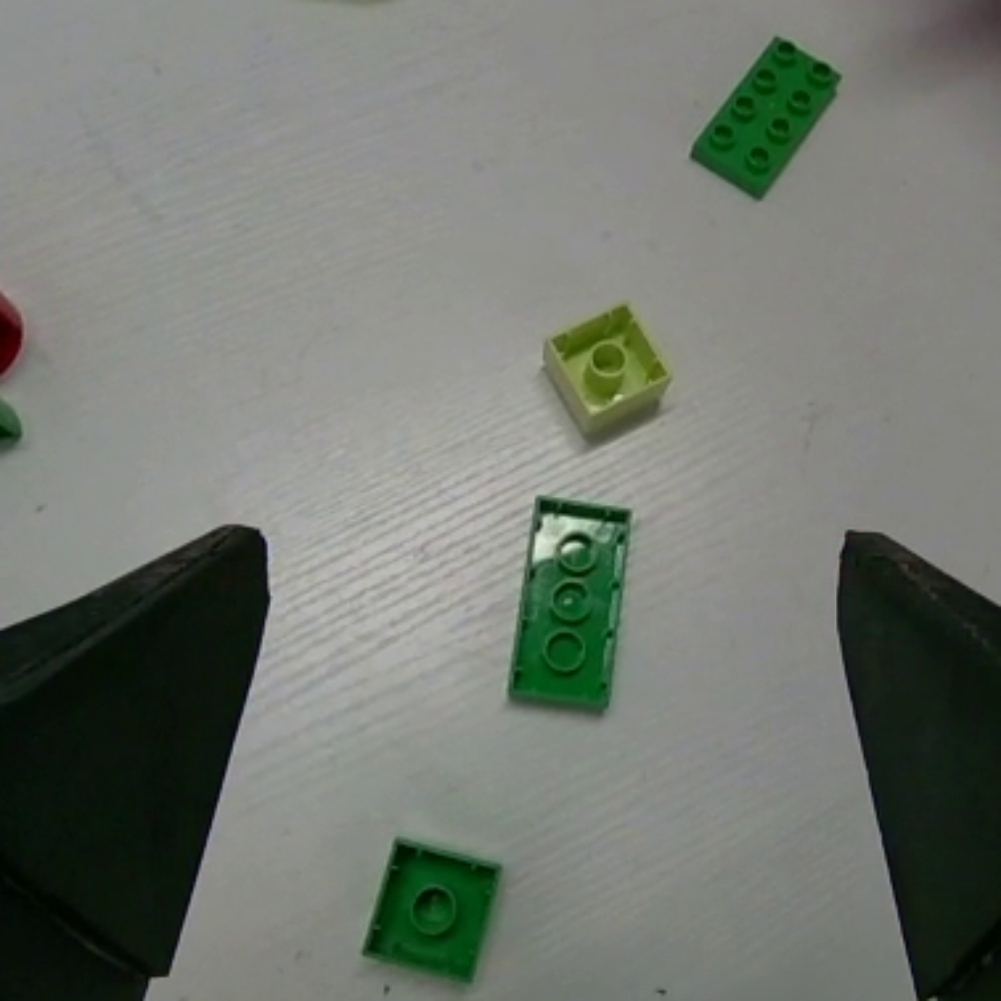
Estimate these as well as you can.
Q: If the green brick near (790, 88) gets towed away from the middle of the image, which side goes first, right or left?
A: right
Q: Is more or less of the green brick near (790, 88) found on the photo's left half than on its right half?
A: less
